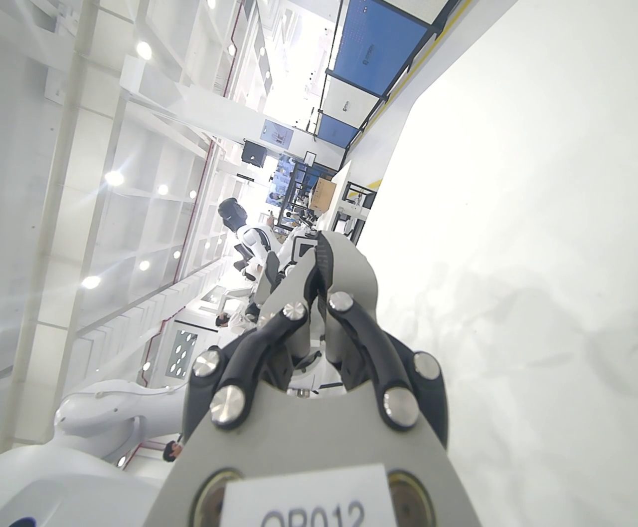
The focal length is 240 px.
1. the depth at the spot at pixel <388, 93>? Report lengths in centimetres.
I'd say 328.1 centimetres.
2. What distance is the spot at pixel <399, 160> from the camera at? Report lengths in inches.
I'd estimate 22.3 inches.
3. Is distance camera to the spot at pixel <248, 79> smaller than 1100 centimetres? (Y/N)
Y
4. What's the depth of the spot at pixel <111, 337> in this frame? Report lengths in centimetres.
Maybe 356.2 centimetres.
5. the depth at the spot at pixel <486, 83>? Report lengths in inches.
Close to 12.8 inches.
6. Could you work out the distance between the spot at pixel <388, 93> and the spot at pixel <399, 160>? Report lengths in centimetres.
I get 350.3 centimetres.
